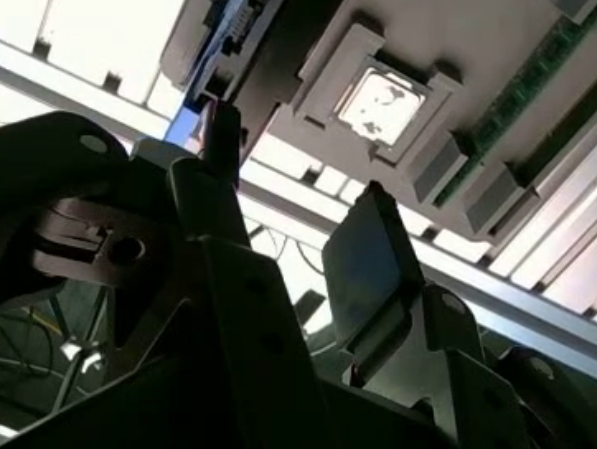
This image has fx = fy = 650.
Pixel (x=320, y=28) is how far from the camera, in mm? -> ~169 millimetres
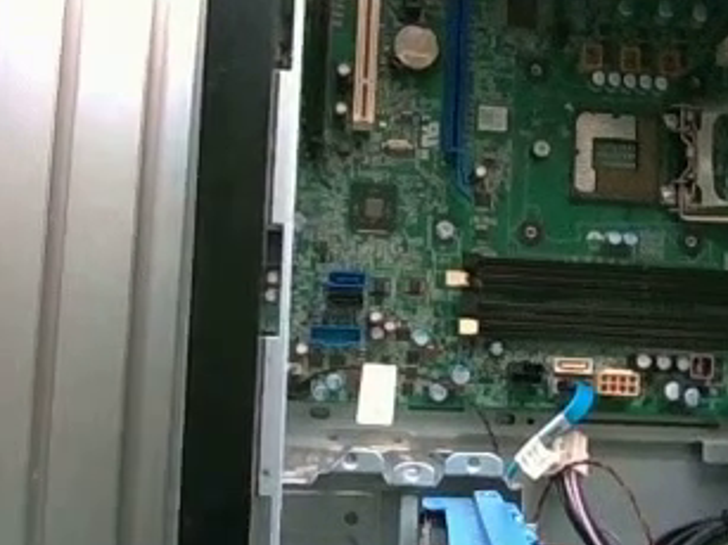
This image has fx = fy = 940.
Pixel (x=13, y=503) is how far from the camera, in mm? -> ~422 millimetres
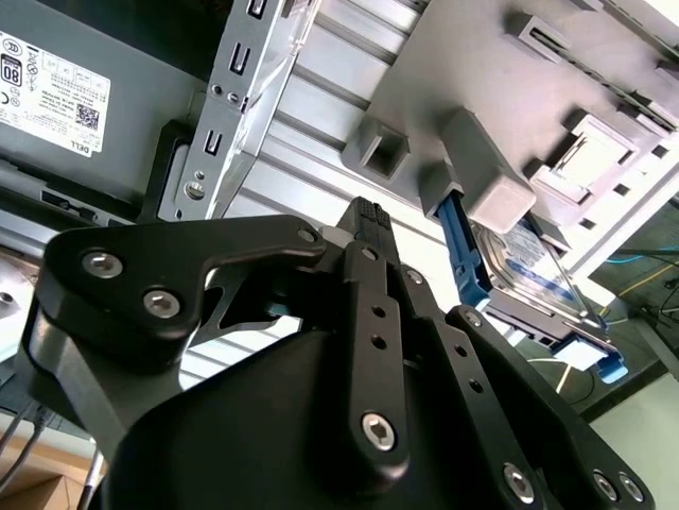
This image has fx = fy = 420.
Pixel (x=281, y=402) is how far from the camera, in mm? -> ~70 millimetres
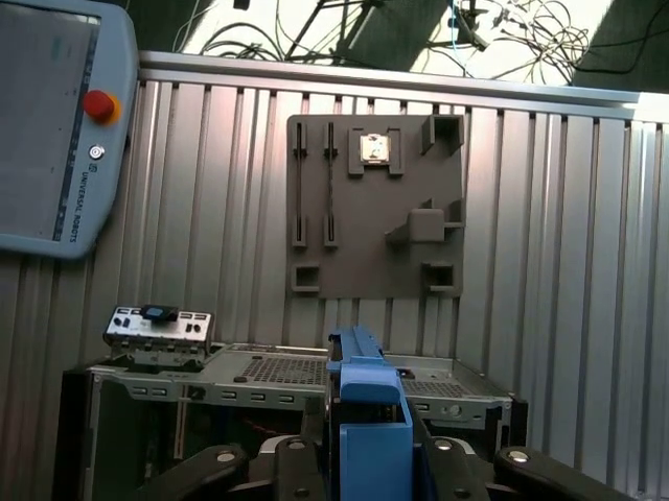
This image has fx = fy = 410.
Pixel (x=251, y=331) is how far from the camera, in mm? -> ~488 millimetres
